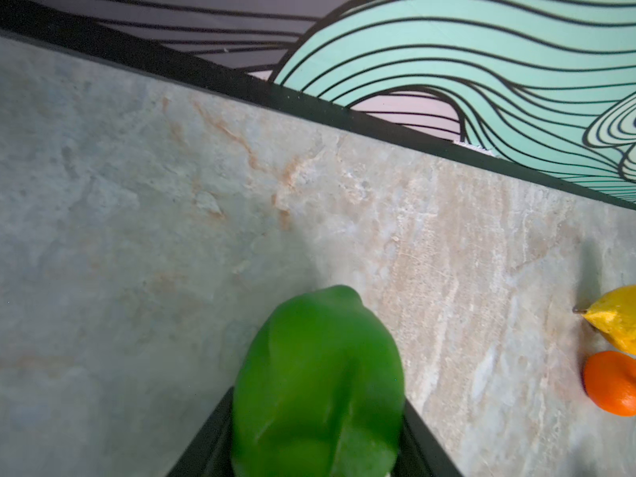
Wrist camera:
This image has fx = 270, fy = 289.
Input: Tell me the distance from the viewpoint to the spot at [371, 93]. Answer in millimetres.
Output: 162 mm.
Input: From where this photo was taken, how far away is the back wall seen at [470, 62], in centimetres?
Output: 15.5 cm.
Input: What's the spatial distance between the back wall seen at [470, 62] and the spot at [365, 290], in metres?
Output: 0.134 m.
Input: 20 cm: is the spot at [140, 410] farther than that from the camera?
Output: No.
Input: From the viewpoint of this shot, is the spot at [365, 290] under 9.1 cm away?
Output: No.
